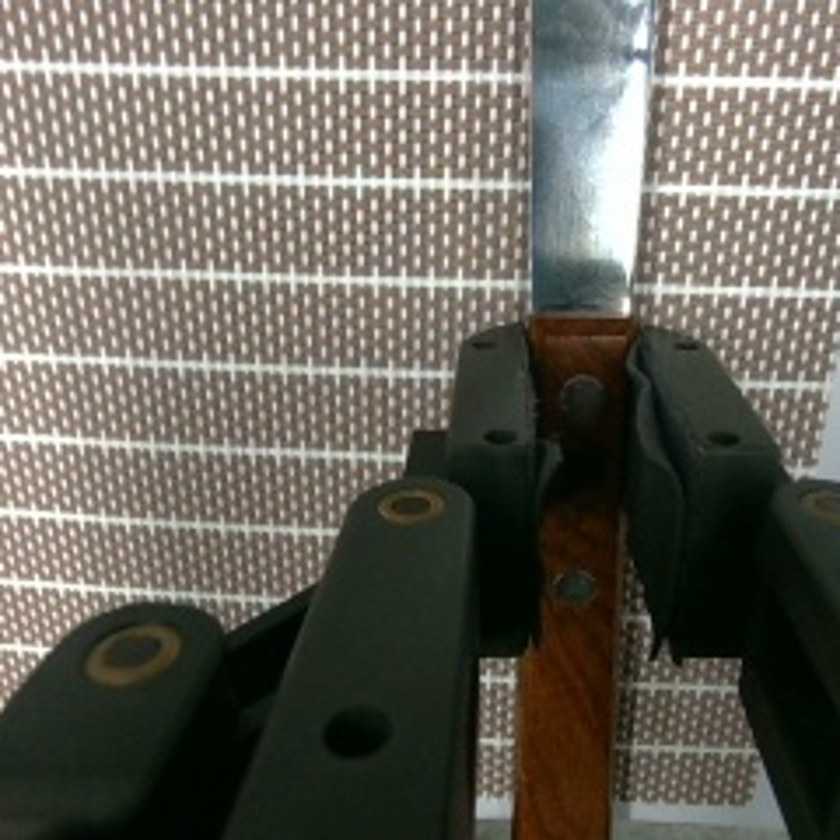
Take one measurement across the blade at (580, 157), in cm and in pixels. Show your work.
Actual size ≈ 1.4 cm
Endpoints: (533, 157), (642, 157)
Size in the image = 642 − 533 = 109 px
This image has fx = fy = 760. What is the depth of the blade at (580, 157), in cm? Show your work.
Depth = focal length × actual size / size in the image = 760 × 1.4 / 109 = 9.8 cm
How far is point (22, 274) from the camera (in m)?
0.105
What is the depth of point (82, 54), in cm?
9.5
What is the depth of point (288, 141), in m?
0.098
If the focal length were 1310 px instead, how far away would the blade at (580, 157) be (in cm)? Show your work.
Depth = focal length × actual size / size in the image = 1310 × 1.4 / 109 = 16.8 cm
